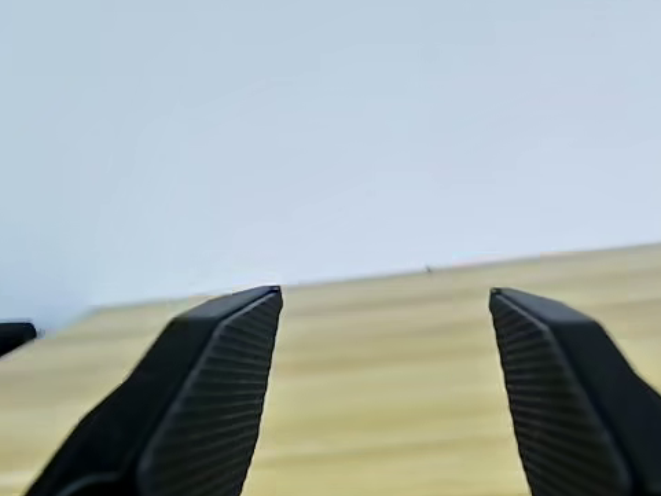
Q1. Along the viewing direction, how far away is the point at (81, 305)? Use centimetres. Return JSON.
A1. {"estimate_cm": 86.5}

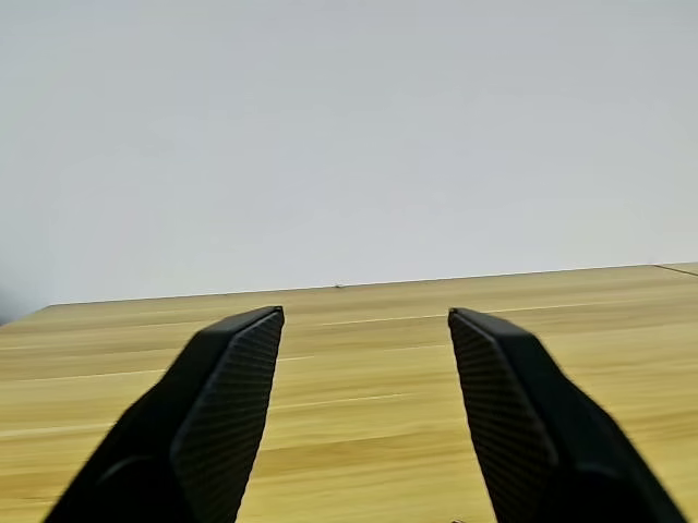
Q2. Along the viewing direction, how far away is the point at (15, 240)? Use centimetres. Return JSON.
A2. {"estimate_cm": 70.9}

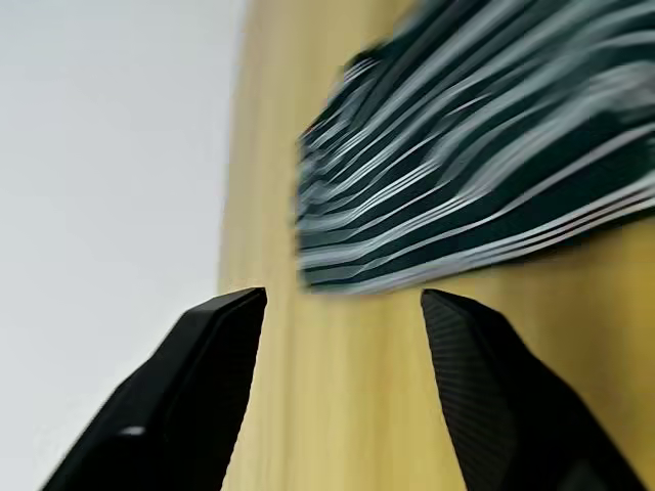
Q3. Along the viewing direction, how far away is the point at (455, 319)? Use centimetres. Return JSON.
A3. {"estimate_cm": 7.5}

